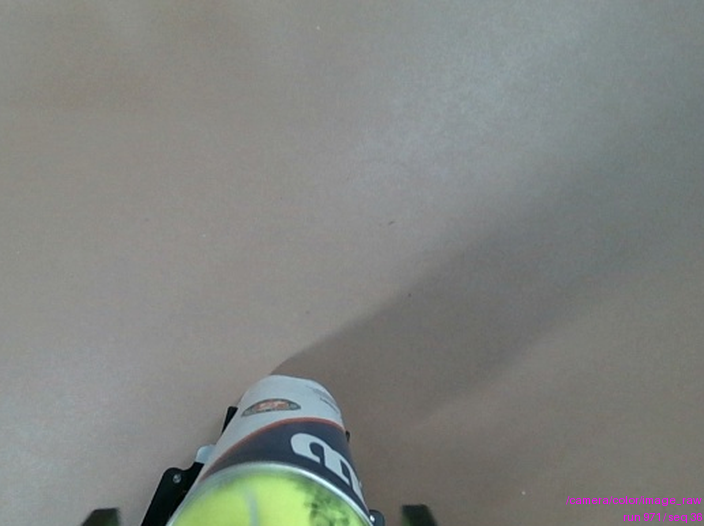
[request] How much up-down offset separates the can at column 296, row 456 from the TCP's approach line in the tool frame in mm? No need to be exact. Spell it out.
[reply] up ten millimetres
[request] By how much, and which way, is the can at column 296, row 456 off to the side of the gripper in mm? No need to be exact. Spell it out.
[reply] right eleven millimetres
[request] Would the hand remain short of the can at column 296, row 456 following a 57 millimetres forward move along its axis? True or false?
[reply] false
